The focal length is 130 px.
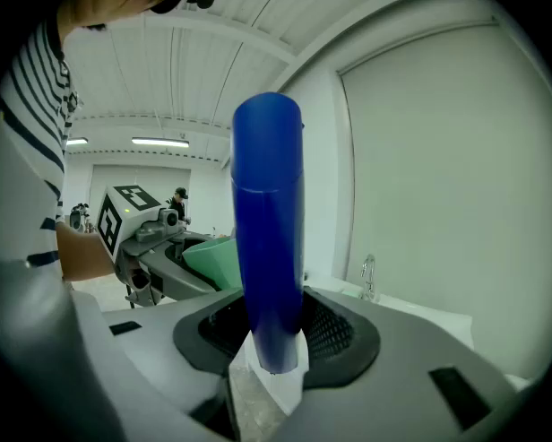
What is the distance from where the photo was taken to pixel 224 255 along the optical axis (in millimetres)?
114

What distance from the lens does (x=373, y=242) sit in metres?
0.701

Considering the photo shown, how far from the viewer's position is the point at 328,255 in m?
0.798

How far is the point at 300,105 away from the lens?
1.064 meters

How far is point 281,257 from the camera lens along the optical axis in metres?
0.065

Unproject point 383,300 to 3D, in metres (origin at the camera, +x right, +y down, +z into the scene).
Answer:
(0.490, 0.369, 0.471)

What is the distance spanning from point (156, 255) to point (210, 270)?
2.67 inches

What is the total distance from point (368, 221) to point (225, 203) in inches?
146.72

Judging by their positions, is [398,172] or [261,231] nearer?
[261,231]

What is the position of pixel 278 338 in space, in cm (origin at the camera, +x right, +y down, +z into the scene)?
(0.1, 8.5, 8.0)

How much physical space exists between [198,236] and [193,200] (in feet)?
13.626

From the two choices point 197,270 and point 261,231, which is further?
point 197,270

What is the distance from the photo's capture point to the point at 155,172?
3037mm

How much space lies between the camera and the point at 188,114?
1687 millimetres

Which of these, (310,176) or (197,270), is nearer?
(197,270)

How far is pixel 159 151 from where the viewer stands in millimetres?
2853

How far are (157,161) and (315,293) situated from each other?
486.4 cm

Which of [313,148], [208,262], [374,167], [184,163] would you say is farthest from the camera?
[184,163]

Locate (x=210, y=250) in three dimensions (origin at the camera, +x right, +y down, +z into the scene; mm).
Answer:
(-55, 25, 106)

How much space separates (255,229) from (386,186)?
0.895 m

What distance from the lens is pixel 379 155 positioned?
0.665 metres

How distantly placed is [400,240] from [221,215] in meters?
4.136

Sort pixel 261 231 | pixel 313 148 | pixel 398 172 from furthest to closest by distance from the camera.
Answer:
1. pixel 313 148
2. pixel 398 172
3. pixel 261 231
